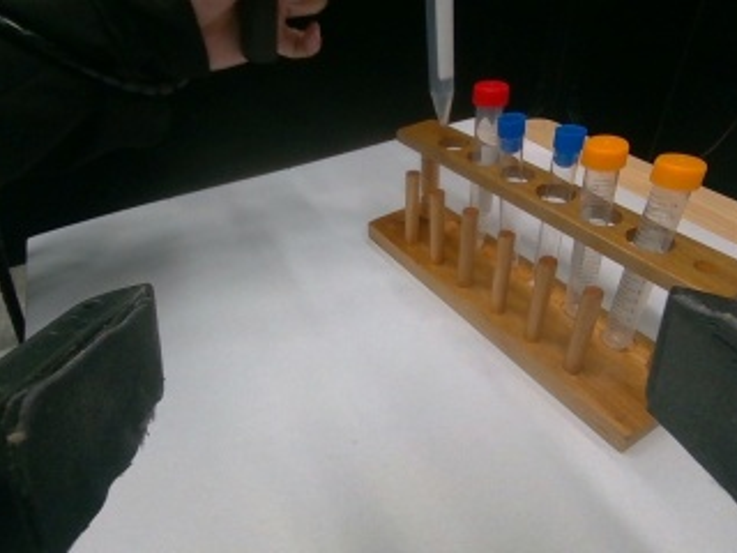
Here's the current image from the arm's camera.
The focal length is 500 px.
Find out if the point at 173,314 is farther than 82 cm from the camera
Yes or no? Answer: No.
